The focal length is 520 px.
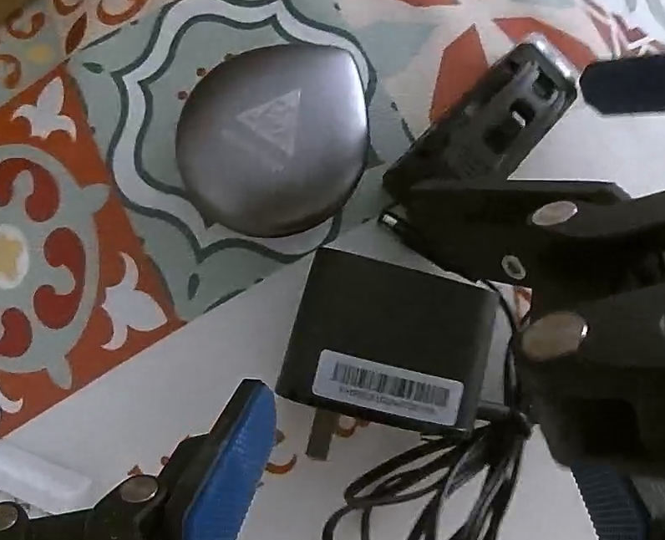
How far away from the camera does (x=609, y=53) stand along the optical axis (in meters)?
0.173

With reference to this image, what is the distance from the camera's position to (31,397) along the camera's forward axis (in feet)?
0.491

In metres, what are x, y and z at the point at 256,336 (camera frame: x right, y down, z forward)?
(-0.024, 0.020, 0.158)

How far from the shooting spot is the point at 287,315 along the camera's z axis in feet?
0.520

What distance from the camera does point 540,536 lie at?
16.6 centimetres

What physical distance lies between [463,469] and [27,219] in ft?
0.519

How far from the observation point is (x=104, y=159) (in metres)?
0.154

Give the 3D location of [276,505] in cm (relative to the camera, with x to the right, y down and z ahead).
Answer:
(-2.0, 7.7, 15.7)

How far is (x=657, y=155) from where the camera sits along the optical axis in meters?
0.173

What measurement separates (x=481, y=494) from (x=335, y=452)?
0.160 feet

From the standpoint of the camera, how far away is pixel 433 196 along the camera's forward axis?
0.105 m

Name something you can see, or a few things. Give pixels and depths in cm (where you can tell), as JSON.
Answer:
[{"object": "black power adapter", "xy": [389, 349], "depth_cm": 13.1}, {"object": "black slotted block", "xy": [488, 126]}, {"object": "tangled cable", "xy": [423, 518]}]

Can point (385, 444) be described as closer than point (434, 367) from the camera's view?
No

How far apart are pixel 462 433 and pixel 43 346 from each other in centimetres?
13.4

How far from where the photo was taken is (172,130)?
0.514 feet

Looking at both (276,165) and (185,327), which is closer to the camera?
(276,165)

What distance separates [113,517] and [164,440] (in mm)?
89

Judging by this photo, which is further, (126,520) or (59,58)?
(59,58)
